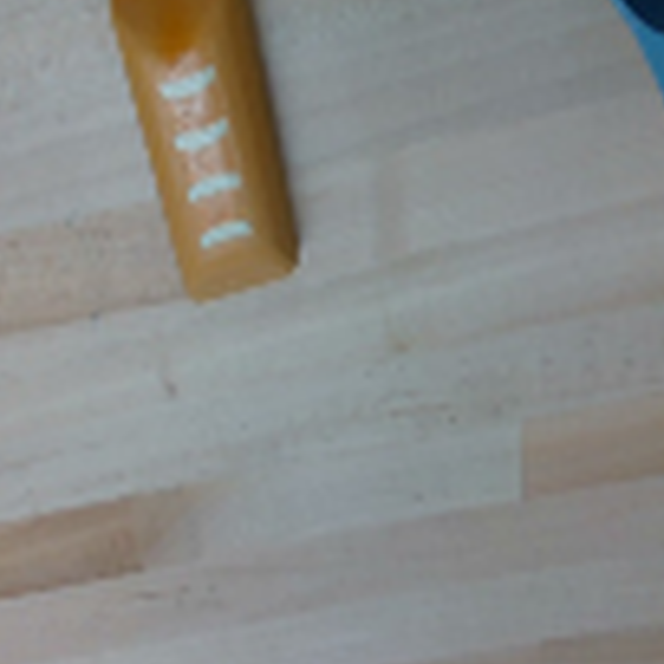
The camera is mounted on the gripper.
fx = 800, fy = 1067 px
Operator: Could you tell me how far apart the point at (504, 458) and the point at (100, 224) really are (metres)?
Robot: 0.201
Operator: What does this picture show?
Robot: A yellowish-orange object with four pale marks lies on a light wooden surface, with a bit of something blue in the top right corner.
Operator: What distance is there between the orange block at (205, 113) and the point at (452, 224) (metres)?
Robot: 0.109
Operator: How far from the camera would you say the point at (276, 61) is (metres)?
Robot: 0.318
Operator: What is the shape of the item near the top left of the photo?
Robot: It is a long, straight bar with a blunt end.
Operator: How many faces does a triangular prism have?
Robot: Five faces
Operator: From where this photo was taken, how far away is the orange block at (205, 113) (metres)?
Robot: 0.299
